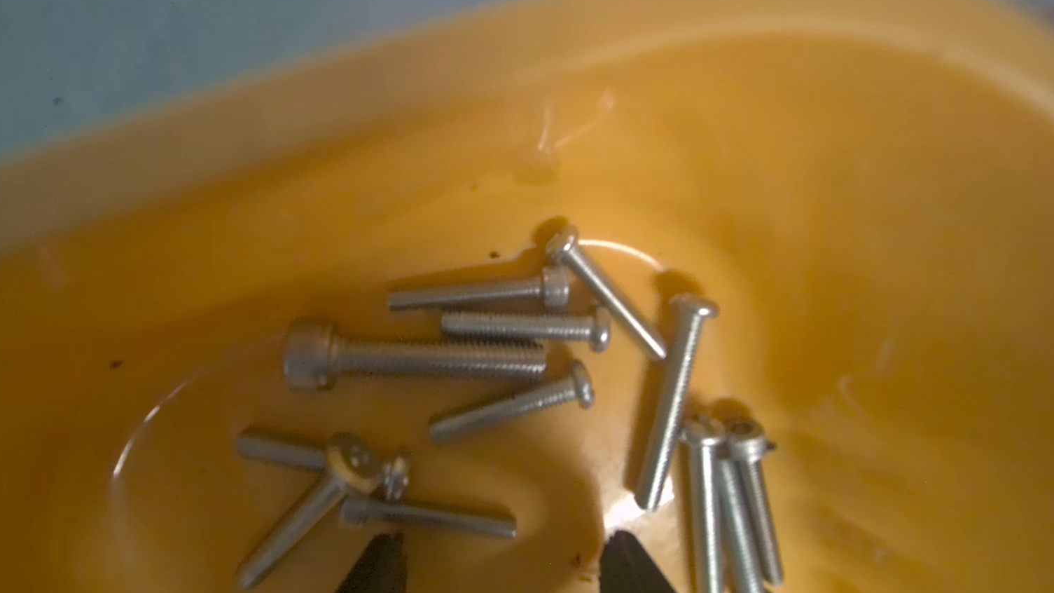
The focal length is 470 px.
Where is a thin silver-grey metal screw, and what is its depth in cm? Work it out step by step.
Position in the image: (692, 308)
Edges: (636, 500), (697, 296)
Apparent span = sqrt((697 - 636)^2 + (500 - 296)^2) = 213 px
True span ≈ 4.2 cm
Depth = focal length * true span / apparent span = 470 * 4.2 / 213 = 9.3 cm
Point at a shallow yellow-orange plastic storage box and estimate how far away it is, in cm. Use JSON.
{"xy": [80, 507], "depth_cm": 8.7}
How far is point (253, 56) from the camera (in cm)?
8.9
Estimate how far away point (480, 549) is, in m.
0.097
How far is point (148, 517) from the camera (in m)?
0.090
